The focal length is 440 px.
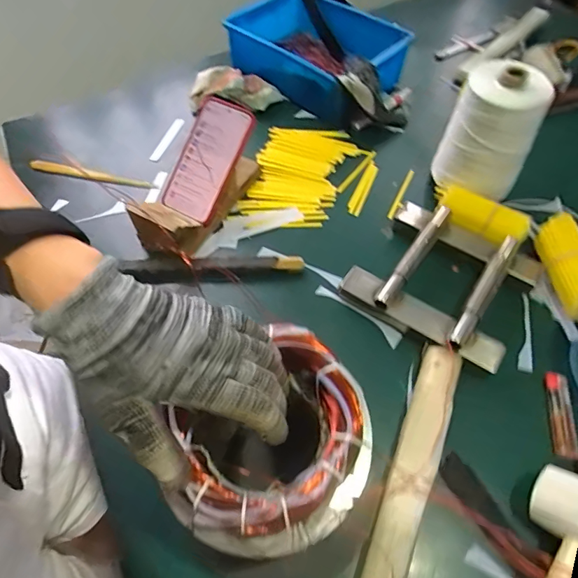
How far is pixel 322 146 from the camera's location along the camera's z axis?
708 mm

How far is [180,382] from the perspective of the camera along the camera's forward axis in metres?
0.240

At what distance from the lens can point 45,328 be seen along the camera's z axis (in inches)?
9.25

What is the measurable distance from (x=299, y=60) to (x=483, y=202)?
359mm

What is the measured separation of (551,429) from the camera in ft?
1.527

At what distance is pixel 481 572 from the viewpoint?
1.292 ft

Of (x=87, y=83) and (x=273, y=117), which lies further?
(x=87, y=83)

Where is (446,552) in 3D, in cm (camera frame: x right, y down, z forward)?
(14.4, 24.1, 40.5)

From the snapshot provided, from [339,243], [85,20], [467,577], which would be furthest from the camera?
[85,20]

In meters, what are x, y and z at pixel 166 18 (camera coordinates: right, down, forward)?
(-0.380, -0.837, 1.366)

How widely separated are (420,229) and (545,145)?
25.9cm

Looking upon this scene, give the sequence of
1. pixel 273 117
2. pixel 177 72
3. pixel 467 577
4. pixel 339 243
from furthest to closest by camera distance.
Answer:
pixel 177 72 → pixel 273 117 → pixel 339 243 → pixel 467 577

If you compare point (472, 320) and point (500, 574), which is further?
point (472, 320)

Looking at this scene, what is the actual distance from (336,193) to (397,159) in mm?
138

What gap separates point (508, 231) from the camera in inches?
22.08

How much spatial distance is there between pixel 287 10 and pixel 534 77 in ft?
1.827

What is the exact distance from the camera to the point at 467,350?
481mm

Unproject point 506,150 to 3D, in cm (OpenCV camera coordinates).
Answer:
(27.4, -17.4, 55.5)

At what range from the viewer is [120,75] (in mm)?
1601

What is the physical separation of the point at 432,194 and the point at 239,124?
28.7 cm

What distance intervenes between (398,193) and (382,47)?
1.076 feet

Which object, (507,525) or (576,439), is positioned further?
(576,439)

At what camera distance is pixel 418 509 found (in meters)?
0.401
